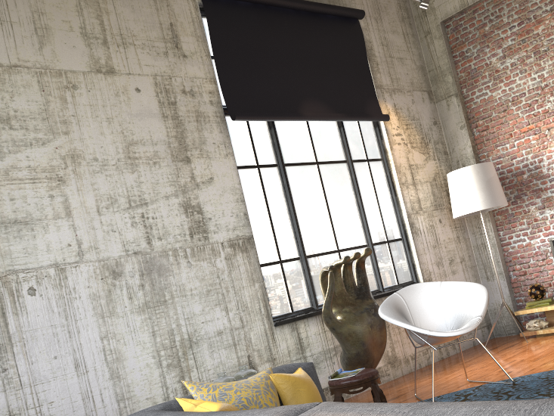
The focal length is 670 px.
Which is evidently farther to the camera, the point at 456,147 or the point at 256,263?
the point at 456,147

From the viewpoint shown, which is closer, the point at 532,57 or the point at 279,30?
the point at 279,30

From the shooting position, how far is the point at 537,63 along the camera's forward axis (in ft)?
27.5

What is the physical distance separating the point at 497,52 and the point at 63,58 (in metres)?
5.55

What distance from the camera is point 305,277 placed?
7.15 m

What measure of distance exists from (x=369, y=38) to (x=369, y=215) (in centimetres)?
237

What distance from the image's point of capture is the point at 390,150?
8498mm

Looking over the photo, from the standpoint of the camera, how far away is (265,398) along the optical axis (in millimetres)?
3052

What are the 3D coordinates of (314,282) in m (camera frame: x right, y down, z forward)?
(0.40, 0.81, 7.23)

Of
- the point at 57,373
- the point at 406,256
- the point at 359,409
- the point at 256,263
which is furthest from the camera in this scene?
the point at 406,256

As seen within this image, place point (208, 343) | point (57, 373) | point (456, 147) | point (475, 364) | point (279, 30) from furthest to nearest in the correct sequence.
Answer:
point (456, 147)
point (279, 30)
point (475, 364)
point (208, 343)
point (57, 373)

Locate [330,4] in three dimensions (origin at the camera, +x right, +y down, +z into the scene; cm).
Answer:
(67, -250, 844)

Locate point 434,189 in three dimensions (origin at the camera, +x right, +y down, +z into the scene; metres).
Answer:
(2.10, -0.25, 8.90)

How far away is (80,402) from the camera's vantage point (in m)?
5.19

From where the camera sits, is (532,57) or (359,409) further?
(532,57)

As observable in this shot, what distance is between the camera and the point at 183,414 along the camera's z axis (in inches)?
103

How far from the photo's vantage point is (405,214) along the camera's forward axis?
8.39m

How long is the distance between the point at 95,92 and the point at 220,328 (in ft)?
7.80

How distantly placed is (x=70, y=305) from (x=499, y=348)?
5109 millimetres

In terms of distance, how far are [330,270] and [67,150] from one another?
2609 millimetres

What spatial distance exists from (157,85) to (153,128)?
1.47 ft

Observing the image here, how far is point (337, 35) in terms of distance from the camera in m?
8.30

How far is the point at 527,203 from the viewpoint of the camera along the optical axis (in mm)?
8595
